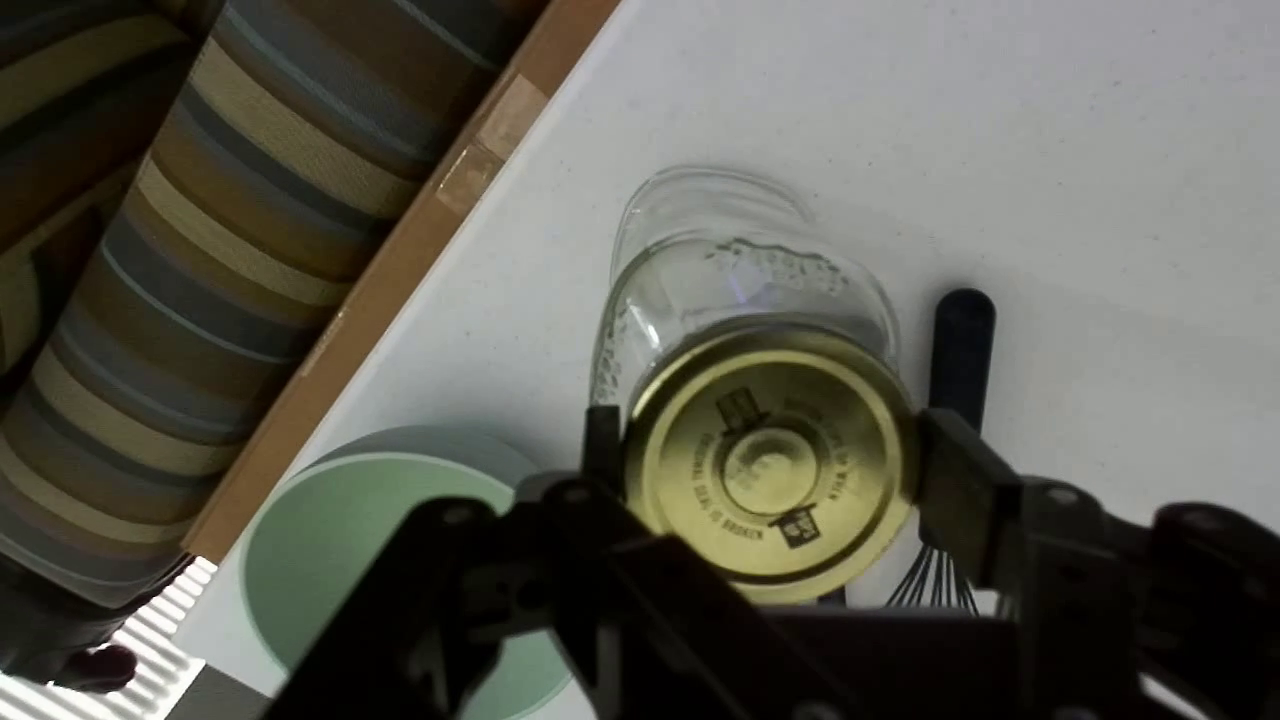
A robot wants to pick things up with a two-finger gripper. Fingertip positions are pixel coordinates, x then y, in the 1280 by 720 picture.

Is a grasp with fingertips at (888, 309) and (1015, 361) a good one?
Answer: Yes

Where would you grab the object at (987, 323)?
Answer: [[900, 349], [1000, 340]]

